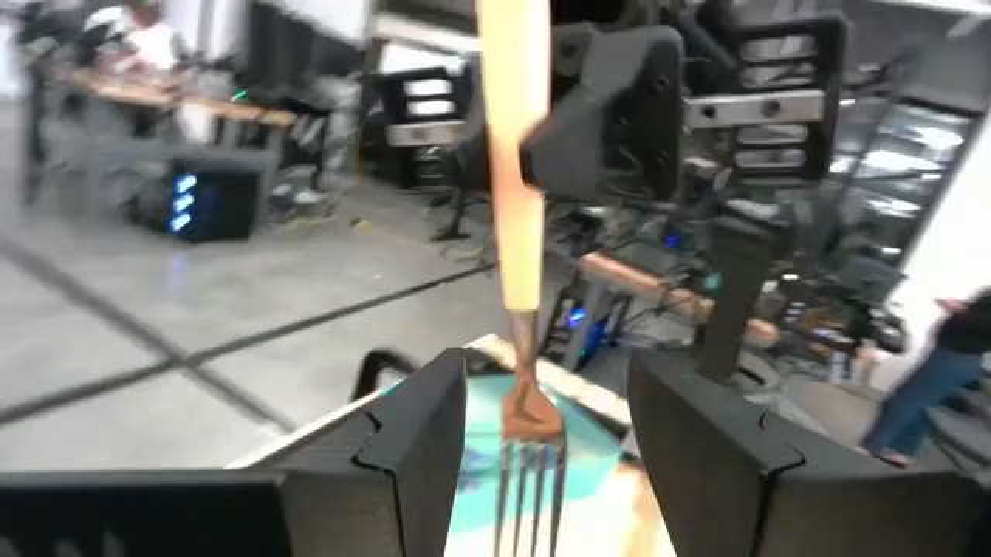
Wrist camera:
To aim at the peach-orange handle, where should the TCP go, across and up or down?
0.3 inches left, 2.6 inches up

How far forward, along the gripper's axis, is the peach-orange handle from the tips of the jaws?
Approx. 2.2 inches

